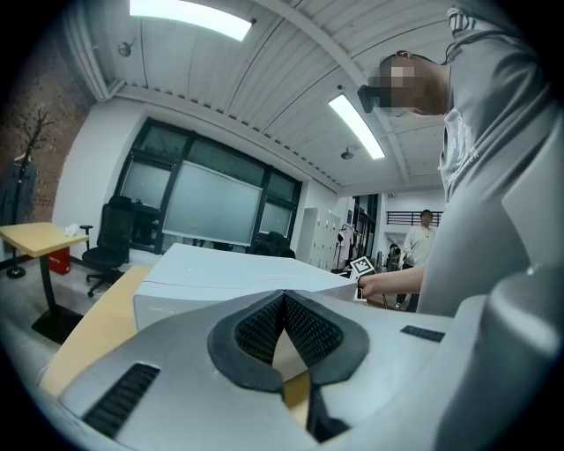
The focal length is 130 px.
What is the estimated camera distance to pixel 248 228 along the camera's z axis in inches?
106.91

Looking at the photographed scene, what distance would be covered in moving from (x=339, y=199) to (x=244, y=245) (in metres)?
3.046

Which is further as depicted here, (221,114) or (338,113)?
(221,114)

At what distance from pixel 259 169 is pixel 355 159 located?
2.082 m

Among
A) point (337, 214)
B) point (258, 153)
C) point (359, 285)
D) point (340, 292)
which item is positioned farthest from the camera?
point (337, 214)

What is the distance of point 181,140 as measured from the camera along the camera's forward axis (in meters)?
1.863

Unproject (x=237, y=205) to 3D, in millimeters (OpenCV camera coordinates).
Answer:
(-916, -402, 2558)

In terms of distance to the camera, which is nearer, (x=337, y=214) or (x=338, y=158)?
(x=338, y=158)

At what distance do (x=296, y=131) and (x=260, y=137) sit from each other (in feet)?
2.305

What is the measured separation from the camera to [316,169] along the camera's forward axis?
10.296 feet

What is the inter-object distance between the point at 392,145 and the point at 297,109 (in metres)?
1.526

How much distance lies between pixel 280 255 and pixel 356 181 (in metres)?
3.065

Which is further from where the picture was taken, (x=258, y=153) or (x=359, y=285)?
(x=258, y=153)

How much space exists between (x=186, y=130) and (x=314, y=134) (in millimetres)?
2342

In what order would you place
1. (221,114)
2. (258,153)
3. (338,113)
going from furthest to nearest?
(258,153)
(221,114)
(338,113)

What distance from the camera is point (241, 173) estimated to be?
2.623 meters

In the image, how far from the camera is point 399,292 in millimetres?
302

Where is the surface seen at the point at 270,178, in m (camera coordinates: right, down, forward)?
(-0.299, -1.065, 2.876)

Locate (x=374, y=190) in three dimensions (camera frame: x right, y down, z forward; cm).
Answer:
(230.3, -88.5, 291.0)

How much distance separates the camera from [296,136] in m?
2.189

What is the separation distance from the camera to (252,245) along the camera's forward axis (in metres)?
2.729

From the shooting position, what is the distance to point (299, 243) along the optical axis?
2.957 m

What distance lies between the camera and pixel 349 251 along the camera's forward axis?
368.3 cm
